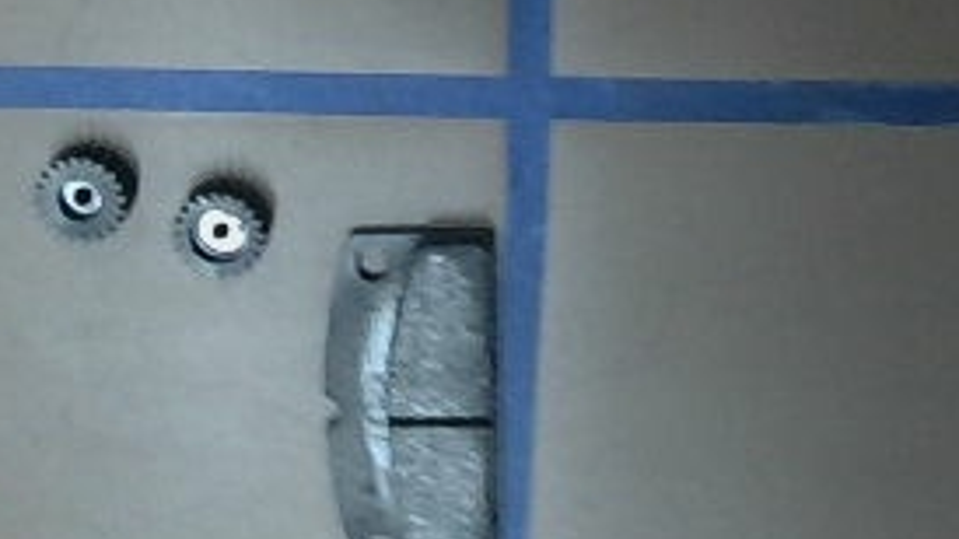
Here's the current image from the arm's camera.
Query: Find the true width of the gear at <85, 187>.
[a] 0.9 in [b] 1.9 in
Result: a
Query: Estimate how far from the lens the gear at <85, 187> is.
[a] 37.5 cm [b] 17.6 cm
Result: a
